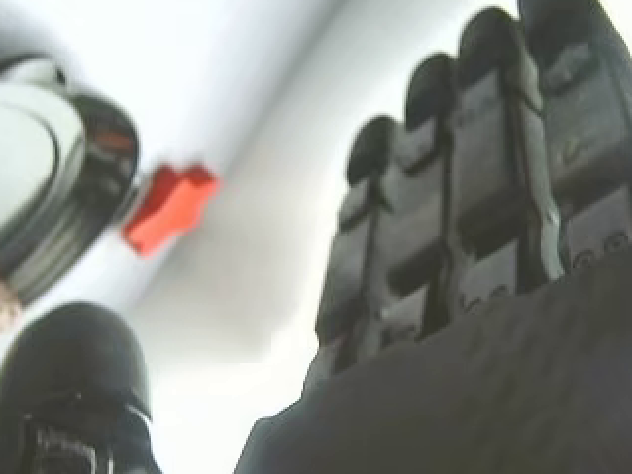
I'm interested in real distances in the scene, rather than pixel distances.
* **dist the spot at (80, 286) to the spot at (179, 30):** 7.0 inches.
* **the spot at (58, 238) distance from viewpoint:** 11.7 inches.
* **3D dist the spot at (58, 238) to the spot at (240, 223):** 5.8 inches.
